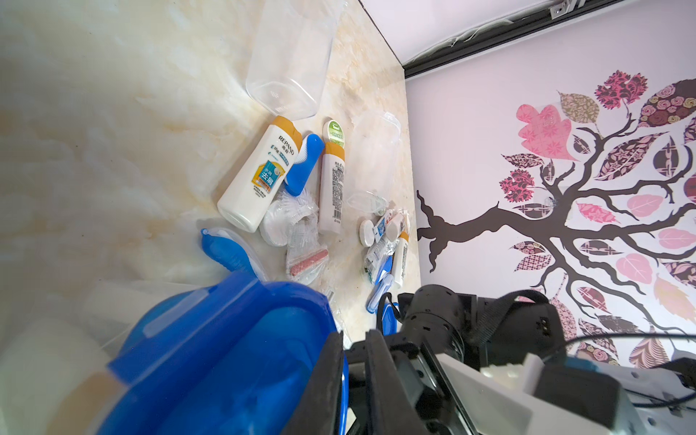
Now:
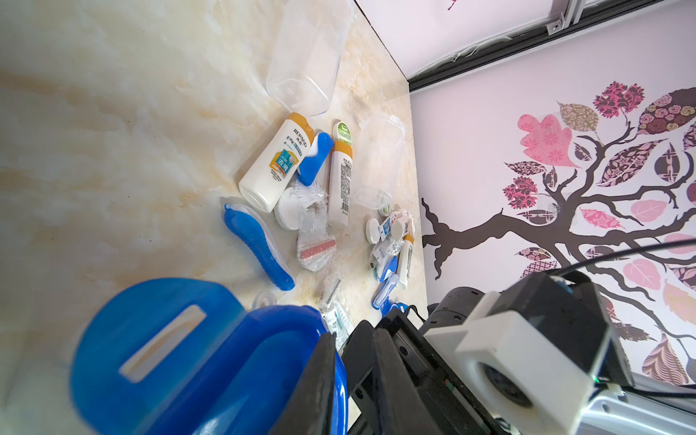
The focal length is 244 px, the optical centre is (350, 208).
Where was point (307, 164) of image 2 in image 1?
[296, 172]
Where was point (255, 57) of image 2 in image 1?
[233, 55]
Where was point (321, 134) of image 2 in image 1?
[310, 136]
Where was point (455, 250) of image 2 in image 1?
[450, 243]
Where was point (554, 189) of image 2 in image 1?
[550, 183]
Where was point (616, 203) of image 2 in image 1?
[612, 198]
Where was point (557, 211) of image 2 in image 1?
[553, 205]
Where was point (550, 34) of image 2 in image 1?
[554, 18]
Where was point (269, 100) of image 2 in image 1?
[250, 103]
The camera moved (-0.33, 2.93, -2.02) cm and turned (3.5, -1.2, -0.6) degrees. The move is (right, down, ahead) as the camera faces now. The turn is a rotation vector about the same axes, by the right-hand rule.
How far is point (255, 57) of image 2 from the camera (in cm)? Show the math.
In image 1: (233, 55)
Lens distortion: small, but non-square pixels can throw off triangulation
Depth ≈ 26.5 cm
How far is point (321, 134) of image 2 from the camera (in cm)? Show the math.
In image 1: (310, 136)
Lens distortion: small
Without the rotation = (310, 136) rotated by (-3.5, 1.2, 0.6) degrees = (316, 152)
Disparity in y = 152 - 134 = 18 px
Pixels from centre = 152 - 208 = -56 px
Depth = (focal length * move down - pixels from centre * move ahead) / disparity = (244 * 2.93 - (-56) * (-2.02)) / 18 = (714.92 - 113.12) / 18 = 601.8 / 18 = 33.4 cm
